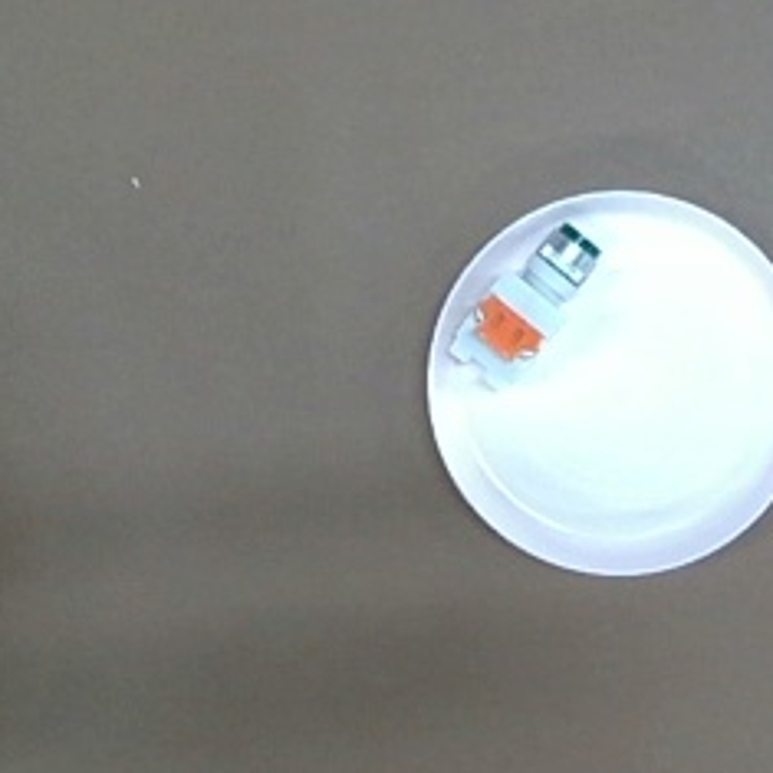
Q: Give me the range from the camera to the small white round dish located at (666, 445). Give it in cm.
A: Looks like 62.6 centimetres.
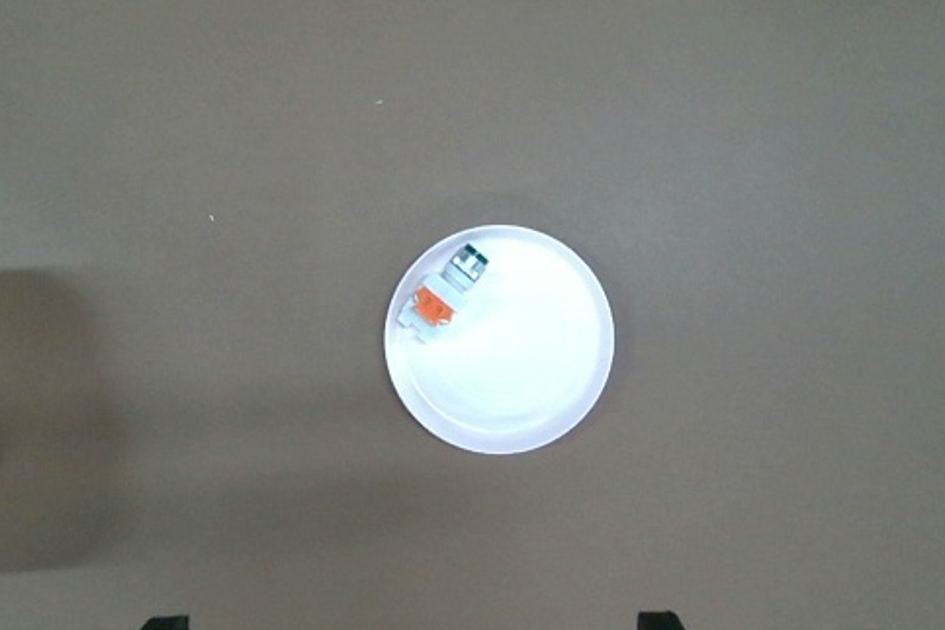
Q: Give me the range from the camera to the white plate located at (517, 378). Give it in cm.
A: Looks like 62.6 centimetres.
